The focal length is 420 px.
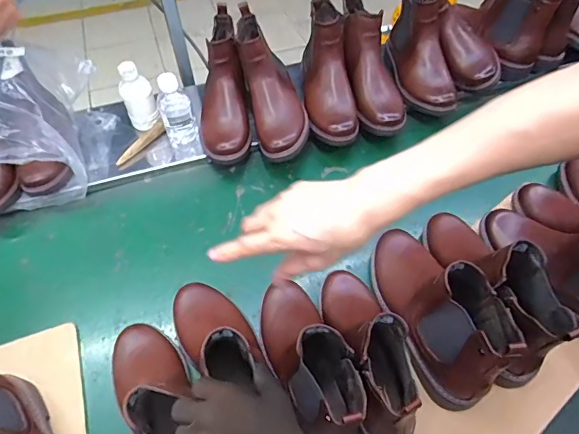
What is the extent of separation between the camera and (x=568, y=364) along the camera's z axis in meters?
0.587

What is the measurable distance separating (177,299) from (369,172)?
0.376m

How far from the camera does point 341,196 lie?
0.358m

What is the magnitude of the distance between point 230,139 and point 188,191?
0.124 m

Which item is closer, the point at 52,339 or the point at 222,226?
the point at 52,339

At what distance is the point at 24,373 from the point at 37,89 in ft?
1.554

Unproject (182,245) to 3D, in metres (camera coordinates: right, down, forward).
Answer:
(-0.180, 0.048, 0.708)

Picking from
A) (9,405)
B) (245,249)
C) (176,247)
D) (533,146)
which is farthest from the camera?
(176,247)

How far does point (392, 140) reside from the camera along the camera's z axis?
86.4cm

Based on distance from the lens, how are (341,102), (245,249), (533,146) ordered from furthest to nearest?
(341,102) > (245,249) > (533,146)

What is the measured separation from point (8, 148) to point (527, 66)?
1.015 metres

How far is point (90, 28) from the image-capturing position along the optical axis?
248.5 centimetres

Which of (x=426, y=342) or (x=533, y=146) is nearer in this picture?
(x=533, y=146)

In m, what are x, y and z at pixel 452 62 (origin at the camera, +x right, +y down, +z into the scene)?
(0.332, -0.314, 0.856)

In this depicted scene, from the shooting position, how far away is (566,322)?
465 millimetres

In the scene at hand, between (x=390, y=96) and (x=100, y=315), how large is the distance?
0.640 meters

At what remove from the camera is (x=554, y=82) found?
0.991ft

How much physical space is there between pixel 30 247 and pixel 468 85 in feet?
2.967

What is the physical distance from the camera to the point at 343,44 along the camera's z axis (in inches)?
30.96

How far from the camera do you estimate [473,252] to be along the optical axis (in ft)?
2.051

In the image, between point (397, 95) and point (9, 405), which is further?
point (397, 95)

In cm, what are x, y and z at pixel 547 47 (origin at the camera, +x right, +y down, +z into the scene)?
(54.6, -35.9, 89.1)

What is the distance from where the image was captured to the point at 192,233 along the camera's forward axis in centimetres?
72.6
